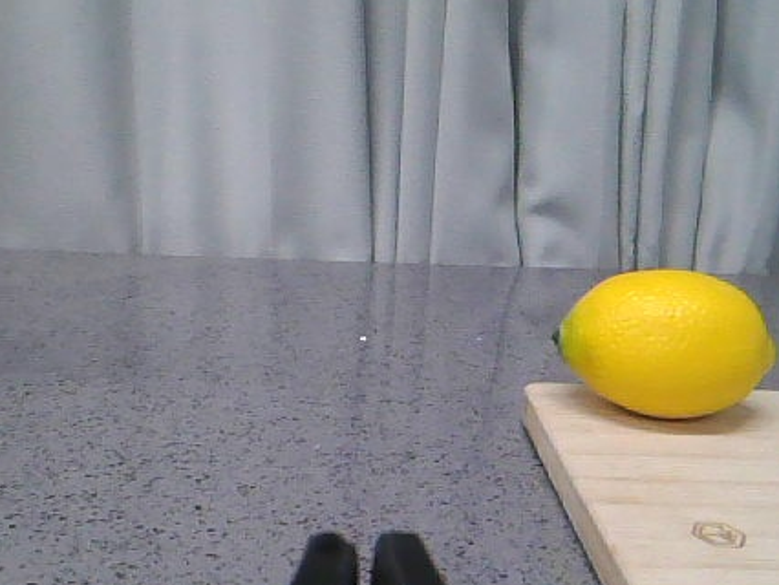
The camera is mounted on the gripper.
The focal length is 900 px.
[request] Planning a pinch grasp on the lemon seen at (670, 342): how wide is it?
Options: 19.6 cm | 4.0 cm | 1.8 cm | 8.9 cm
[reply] 8.9 cm
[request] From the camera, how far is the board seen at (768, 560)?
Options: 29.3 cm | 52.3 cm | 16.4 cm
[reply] 29.3 cm
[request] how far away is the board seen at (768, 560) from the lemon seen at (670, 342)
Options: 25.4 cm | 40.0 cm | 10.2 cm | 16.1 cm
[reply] 10.2 cm
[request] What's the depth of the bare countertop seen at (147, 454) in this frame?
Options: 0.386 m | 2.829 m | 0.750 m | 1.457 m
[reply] 0.386 m
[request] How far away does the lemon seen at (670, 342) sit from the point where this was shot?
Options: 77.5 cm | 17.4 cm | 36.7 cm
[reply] 36.7 cm
